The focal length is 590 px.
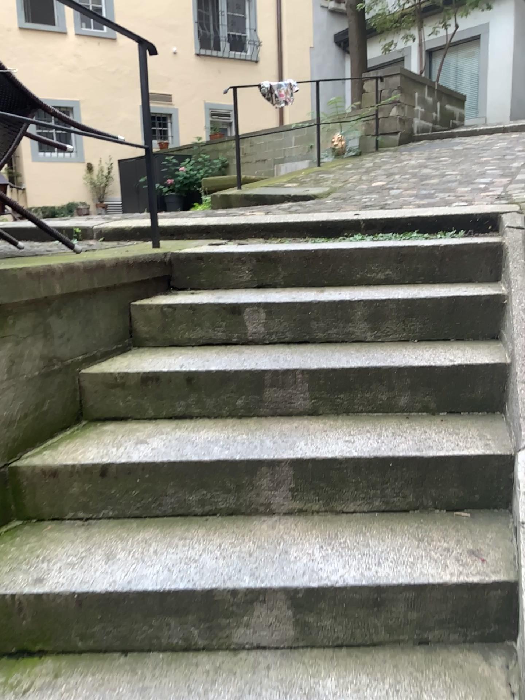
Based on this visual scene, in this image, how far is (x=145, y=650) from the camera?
1.46 meters

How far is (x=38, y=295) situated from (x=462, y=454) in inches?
53.4

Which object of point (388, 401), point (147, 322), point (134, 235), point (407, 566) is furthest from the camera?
point (134, 235)

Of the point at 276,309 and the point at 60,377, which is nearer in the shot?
the point at 60,377

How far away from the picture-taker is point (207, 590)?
142 cm

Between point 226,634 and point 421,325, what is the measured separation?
1336mm

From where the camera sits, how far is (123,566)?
149 cm

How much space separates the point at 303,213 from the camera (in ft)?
10.4

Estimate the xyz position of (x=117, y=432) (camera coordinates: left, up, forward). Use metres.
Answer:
(0.47, -0.30, 1.93)

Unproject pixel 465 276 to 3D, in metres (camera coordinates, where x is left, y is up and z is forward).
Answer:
(-0.86, 0.28, 2.46)

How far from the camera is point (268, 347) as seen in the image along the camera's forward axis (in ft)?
7.15

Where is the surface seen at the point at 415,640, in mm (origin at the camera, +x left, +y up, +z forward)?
(-379, -731, 1438)

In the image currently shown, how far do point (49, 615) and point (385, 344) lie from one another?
1.40 m

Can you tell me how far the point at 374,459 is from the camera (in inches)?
68.0

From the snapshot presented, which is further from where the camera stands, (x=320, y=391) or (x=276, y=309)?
(x=276, y=309)

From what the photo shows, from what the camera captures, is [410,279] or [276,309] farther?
[410,279]

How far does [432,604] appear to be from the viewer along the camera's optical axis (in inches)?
56.5

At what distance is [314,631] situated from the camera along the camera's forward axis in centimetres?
145

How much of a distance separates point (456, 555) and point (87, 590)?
3.05ft

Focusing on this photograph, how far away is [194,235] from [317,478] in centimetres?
168

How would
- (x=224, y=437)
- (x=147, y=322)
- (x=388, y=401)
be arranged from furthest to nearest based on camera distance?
(x=147, y=322)
(x=388, y=401)
(x=224, y=437)

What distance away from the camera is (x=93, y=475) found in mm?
1728

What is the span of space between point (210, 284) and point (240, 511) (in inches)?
43.1
